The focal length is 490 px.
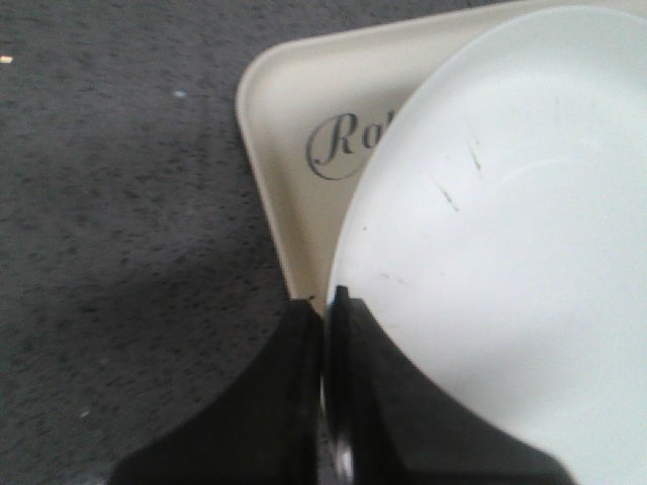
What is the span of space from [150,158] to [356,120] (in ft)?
0.326

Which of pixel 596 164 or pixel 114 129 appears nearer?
pixel 596 164

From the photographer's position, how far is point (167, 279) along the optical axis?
0.212 m

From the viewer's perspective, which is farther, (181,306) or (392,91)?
(392,91)

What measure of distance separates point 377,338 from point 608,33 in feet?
0.401

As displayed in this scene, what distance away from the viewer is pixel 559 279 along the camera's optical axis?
0.162 meters

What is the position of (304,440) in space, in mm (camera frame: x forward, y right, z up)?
(78, -3, -34)

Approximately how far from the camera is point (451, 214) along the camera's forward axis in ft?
0.491

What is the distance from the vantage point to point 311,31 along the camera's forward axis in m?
0.255

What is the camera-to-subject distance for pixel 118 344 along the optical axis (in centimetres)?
20.2

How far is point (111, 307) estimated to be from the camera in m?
0.205

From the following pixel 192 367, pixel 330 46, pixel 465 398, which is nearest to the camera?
pixel 465 398

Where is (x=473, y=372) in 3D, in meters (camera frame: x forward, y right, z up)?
(0.152, 0.045, -0.046)

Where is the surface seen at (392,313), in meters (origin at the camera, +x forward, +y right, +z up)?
(0.143, 0.020, -0.027)

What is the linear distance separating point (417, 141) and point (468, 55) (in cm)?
2.8

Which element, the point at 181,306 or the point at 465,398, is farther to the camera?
the point at 181,306

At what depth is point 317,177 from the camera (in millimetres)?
236

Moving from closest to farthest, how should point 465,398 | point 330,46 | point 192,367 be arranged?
point 465,398
point 192,367
point 330,46

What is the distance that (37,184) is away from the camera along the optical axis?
210 millimetres

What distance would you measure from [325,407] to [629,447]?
123 mm

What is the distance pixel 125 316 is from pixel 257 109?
10.9 cm

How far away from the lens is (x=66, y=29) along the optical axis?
228 millimetres
